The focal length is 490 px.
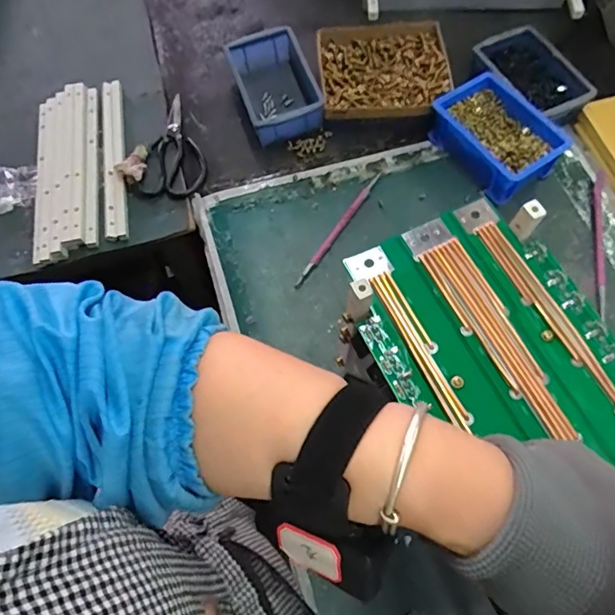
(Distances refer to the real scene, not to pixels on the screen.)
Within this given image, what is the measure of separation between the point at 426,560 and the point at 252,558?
18.1cm

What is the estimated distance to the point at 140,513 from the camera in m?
0.241

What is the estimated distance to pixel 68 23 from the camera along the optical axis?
0.770m

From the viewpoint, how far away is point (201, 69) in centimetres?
71.0

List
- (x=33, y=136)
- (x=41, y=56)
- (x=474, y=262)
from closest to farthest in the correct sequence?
(x=474, y=262) < (x=33, y=136) < (x=41, y=56)

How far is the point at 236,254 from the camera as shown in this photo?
586mm

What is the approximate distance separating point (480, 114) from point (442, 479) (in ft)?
1.823

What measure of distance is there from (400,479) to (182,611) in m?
0.107

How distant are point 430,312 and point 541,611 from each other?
16.9cm

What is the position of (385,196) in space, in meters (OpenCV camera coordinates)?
(0.098, -0.140, 0.621)

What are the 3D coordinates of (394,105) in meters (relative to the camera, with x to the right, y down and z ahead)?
(0.112, -0.261, 0.636)

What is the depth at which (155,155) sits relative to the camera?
2.084 ft

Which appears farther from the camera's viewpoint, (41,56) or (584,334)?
(41,56)

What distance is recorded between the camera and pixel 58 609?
0.540 feet

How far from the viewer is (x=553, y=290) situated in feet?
1.047

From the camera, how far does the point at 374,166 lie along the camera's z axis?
0.637 metres

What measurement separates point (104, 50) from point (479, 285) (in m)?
0.766

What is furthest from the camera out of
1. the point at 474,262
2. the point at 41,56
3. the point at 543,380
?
the point at 41,56

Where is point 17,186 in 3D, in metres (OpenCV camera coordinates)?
(-0.363, -0.151, 0.617)

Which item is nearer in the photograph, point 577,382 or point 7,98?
point 577,382

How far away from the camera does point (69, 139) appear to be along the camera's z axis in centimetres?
63.7

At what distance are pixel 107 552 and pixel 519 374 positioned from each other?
9.38 inches

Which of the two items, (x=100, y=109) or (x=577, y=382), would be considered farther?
(x=100, y=109)
